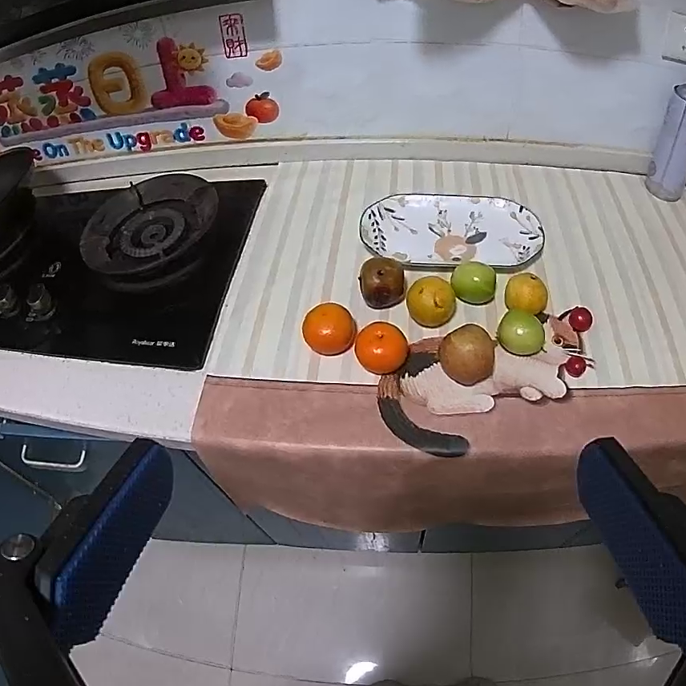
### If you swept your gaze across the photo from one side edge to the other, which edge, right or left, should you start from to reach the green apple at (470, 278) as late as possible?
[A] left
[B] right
A

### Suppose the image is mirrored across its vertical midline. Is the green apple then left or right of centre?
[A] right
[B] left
B

